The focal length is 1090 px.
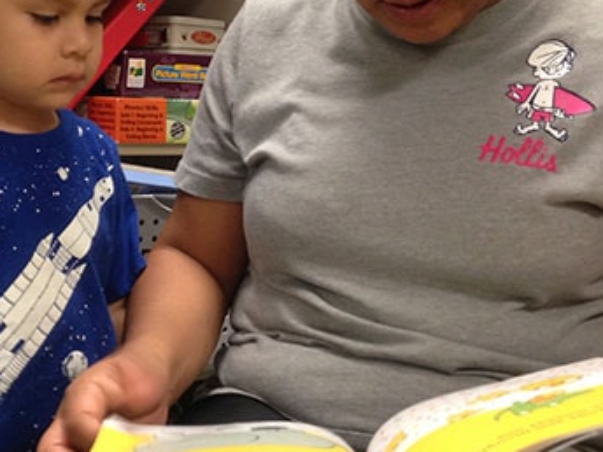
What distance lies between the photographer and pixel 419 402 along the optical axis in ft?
2.86

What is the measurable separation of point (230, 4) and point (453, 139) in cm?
96

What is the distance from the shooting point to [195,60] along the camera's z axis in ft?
5.65

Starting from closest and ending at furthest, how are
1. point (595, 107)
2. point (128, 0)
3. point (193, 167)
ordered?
point (595, 107) → point (193, 167) → point (128, 0)

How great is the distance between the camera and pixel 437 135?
92 cm

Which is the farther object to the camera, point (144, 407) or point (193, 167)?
point (193, 167)

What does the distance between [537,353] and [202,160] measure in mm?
360

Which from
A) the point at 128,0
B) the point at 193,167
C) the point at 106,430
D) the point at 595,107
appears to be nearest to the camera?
the point at 106,430

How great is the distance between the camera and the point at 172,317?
962 millimetres

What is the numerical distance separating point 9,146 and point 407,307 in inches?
15.3

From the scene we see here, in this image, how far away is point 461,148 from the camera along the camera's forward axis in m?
0.91

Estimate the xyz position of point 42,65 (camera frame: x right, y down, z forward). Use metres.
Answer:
(-0.23, -0.14, 0.96)

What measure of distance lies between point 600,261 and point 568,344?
7 cm

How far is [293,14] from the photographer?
40.9 inches

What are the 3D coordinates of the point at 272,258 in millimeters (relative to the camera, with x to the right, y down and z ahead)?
(-26, 28, 966)

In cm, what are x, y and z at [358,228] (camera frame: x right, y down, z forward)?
(5, 0, 92)

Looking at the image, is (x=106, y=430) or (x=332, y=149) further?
(x=332, y=149)

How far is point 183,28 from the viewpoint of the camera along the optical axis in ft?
5.58

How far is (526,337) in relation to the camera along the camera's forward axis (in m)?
0.89

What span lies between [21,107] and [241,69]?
212mm

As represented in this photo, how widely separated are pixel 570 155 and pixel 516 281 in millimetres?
109

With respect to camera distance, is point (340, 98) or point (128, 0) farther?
point (128, 0)

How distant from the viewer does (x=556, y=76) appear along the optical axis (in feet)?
2.95
